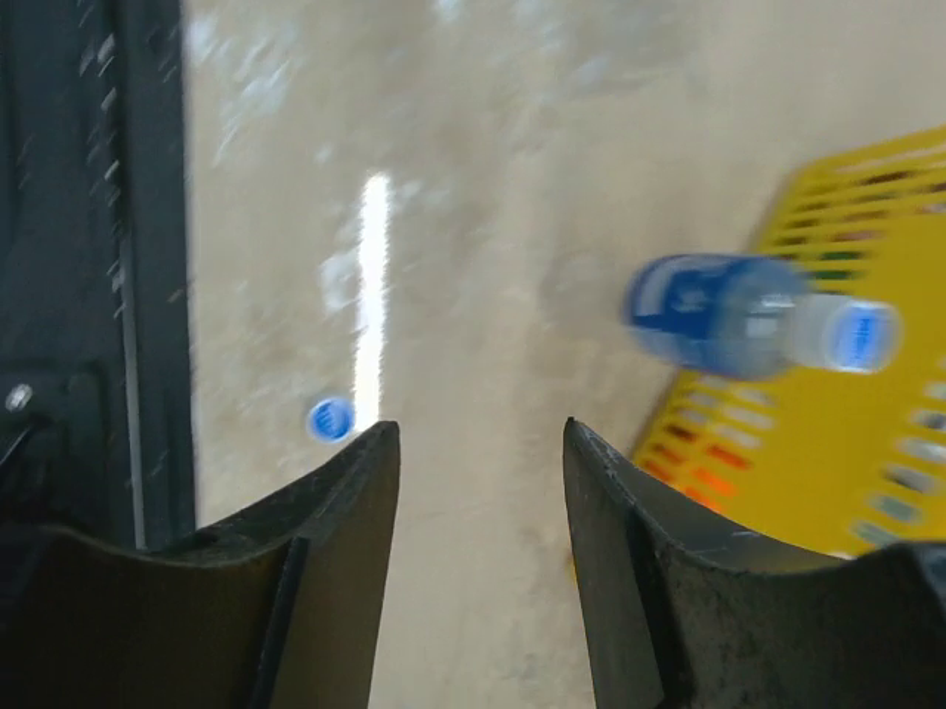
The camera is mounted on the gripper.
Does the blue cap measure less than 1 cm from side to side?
No.
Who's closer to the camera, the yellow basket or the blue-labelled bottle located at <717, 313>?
The blue-labelled bottle.
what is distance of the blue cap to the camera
About 35.9 cm.
